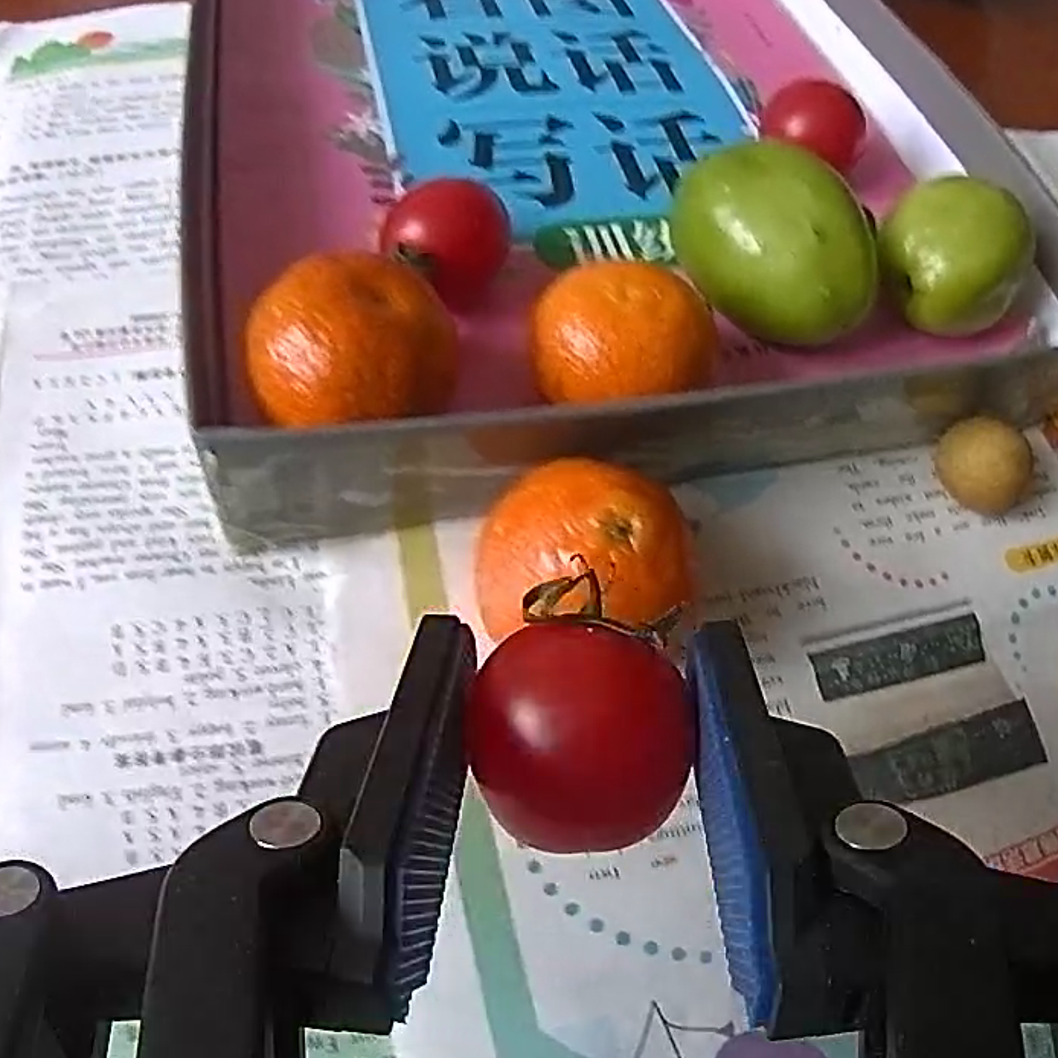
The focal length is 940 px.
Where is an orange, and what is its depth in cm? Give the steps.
Position in the image: (349, 334)
Edge pixels: (245, 346), (453, 326)
Size in the image = √((453 − 245)² + (346 − 326)²) = 209 px
True size ≈ 3.9 cm
Distance from the camera = focal length × true size ÷ size in the image = 940 × 3.9 ÷ 209 = 17.5 cm
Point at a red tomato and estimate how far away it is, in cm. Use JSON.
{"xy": [578, 720], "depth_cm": 10.6}
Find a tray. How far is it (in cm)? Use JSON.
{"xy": [545, 19], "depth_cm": 30.9}
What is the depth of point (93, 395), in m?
0.198
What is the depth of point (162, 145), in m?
0.255
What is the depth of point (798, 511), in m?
0.214
